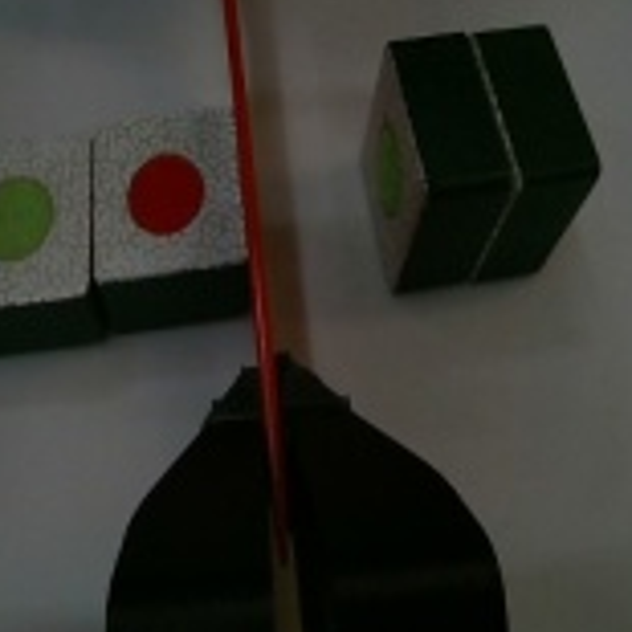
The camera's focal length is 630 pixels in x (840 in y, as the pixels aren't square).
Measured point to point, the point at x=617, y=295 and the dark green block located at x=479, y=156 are 65 mm apart.
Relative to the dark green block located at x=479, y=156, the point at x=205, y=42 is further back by 60 mm.
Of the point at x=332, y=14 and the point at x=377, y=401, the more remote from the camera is the point at x=332, y=14.
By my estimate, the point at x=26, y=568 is 141 mm from the camera.
